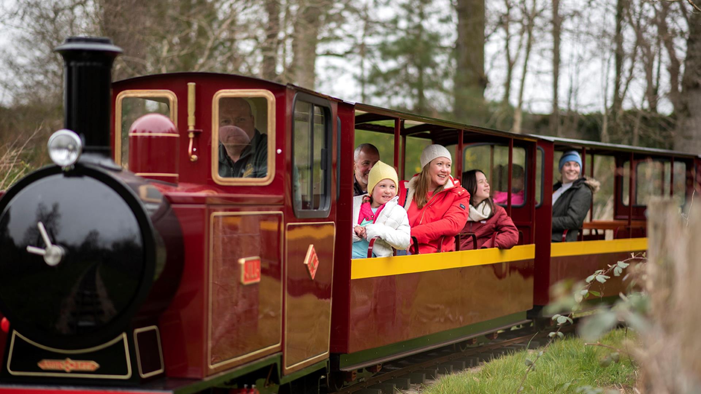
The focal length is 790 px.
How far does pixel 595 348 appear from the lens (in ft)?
25.5

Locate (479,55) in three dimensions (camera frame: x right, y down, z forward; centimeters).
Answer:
(339, -370, 2064)

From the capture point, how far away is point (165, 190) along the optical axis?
14.8 ft

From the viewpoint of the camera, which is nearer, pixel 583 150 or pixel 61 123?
pixel 583 150

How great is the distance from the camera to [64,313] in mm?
4074

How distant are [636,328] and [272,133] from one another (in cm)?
269

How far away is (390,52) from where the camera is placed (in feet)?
72.7

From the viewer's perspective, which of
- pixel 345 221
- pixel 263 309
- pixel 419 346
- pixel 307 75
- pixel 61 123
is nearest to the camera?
pixel 263 309

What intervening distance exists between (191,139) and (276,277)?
3.62 ft

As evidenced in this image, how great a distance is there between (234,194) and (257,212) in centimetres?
22

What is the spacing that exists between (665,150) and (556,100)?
33.4 feet

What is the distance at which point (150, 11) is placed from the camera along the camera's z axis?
15094 mm

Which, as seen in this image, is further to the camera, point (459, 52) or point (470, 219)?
point (459, 52)

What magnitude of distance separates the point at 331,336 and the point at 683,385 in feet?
11.5

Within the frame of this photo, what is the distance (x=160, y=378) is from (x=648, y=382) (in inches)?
101

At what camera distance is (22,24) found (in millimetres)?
13508

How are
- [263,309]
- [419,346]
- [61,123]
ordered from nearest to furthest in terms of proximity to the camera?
[263,309]
[419,346]
[61,123]

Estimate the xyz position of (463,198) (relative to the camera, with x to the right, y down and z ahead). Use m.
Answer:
(1.12, 0.01, 7.77)

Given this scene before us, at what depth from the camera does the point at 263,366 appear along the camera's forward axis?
4984 mm

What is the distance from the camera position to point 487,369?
722 centimetres

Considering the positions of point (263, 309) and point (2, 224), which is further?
point (263, 309)

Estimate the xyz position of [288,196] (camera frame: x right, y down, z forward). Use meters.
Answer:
(-0.41, 0.00, 5.27)

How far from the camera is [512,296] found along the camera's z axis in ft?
30.1
